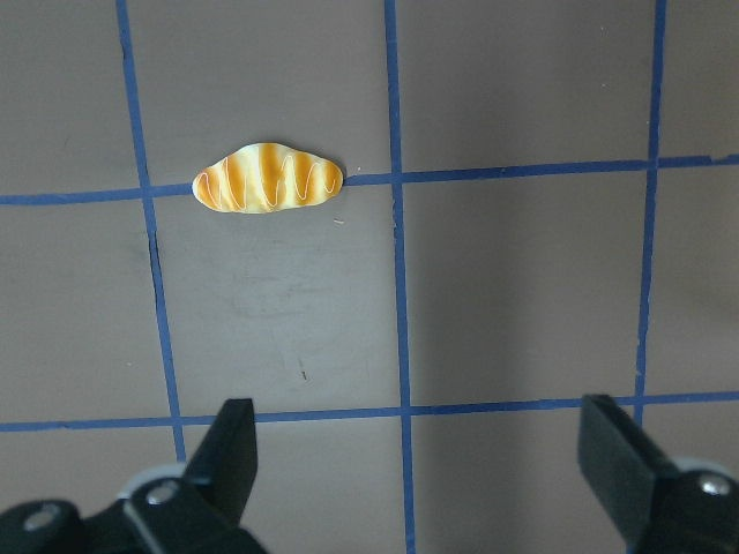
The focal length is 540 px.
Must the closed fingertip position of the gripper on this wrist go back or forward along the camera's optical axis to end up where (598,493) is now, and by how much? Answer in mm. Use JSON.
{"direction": "back", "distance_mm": 27}

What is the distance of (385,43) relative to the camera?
0.484m

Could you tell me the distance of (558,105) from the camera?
0.493 m

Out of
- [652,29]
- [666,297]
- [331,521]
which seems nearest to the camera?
[652,29]

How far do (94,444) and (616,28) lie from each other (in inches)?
25.88

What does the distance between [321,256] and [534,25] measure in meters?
0.285

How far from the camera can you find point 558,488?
0.576 m

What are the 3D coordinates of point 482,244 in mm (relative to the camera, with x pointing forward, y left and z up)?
(522, -99, 30)

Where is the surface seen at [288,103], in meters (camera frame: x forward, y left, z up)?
(0.496, 0.084, 0.158)

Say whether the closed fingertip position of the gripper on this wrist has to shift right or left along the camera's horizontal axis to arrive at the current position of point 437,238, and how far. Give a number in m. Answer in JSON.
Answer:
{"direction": "right", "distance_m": 0.044}

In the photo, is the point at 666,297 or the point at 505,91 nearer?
the point at 505,91

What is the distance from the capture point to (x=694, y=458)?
567mm

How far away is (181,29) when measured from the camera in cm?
48.3

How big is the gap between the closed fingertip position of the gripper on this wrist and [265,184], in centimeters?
36.0

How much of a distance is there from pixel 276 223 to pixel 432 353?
0.202 metres

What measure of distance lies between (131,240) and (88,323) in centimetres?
9.9

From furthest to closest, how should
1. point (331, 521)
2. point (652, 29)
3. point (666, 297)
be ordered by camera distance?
point (331, 521) > point (666, 297) > point (652, 29)

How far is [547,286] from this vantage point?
0.530 meters

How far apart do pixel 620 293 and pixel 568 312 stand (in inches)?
2.08

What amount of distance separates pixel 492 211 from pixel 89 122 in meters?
0.386

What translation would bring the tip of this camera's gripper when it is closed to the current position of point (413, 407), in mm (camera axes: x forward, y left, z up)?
(400, -24, -99)

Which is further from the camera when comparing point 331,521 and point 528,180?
point 331,521

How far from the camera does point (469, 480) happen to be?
0.575 meters

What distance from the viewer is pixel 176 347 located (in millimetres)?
548

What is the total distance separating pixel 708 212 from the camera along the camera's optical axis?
1.678ft

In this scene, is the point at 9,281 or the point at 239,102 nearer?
the point at 239,102

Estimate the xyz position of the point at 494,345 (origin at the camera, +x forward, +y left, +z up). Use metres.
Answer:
(0.543, -0.116, -0.071)
